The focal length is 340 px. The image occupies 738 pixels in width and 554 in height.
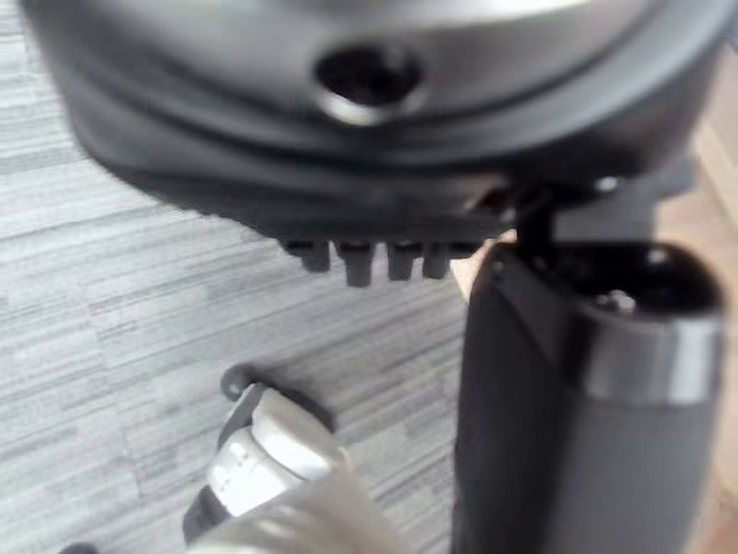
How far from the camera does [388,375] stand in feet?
2.099

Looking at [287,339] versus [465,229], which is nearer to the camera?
[465,229]

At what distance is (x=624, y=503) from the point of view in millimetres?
52

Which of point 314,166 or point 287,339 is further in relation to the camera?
point 287,339

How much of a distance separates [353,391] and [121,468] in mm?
351

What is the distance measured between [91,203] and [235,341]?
1.028ft

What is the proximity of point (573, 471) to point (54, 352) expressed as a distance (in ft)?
2.201

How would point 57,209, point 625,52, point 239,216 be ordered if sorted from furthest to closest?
1. point 57,209
2. point 239,216
3. point 625,52

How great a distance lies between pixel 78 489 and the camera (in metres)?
0.468

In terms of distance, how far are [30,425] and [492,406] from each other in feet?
2.186

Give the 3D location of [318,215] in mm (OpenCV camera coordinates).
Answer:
(-12, -16, 64)

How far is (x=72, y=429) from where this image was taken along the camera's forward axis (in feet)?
1.571

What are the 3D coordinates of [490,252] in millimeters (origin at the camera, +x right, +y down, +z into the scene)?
(22, -10, 72)

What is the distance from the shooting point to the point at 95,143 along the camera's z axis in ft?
0.171

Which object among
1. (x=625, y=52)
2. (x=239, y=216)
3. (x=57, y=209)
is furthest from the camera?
(x=57, y=209)

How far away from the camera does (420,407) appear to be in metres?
0.648

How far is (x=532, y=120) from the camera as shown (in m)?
0.046

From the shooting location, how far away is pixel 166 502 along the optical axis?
498 millimetres

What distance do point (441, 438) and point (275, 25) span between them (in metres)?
0.686

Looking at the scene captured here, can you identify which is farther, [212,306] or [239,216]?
[212,306]

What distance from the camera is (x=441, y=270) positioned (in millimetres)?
119

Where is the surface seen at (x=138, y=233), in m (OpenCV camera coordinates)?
(-0.399, -0.108, 0.555)

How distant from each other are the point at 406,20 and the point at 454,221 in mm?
33
